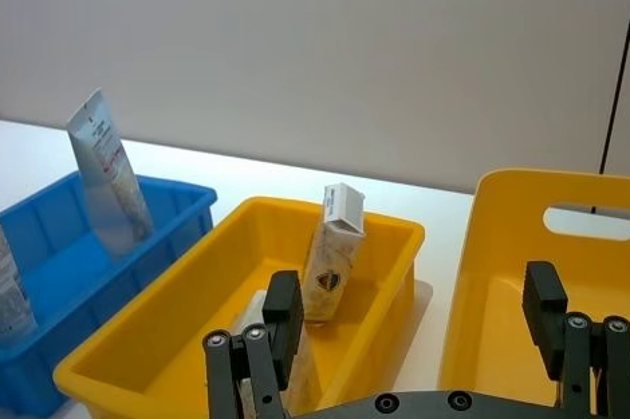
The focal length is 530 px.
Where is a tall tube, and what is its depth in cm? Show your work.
Location: (110, 173)
Edge pixels: (84, 183), (130, 166)
Apparent size = sqrt((130 - 84)**2 + (183 - 166)**2) = 49 px
Physical size ~ 4.0 cm
Depth = focal length * physical size / apparent size = 530 * 4.0 / 49 = 43.3 cm
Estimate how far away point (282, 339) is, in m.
0.16
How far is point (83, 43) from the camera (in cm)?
73.9
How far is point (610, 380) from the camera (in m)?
0.14
